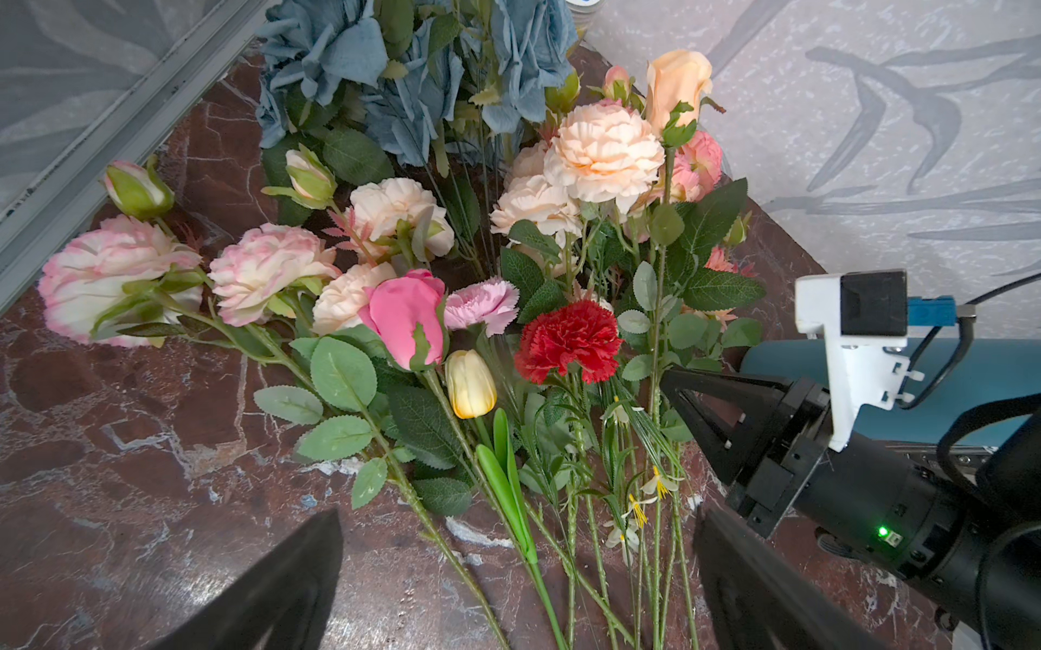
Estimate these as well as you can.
Input: To bring the red carnation horizontally closer to the deep pink rosebud, is moving it rightward in the image the wrong way?
Output: yes
Input: Suppose the deep pink rosebud gets packed so it sits right over the red carnation. In the photo, does the deep pink rosebud move right or left?
Output: right
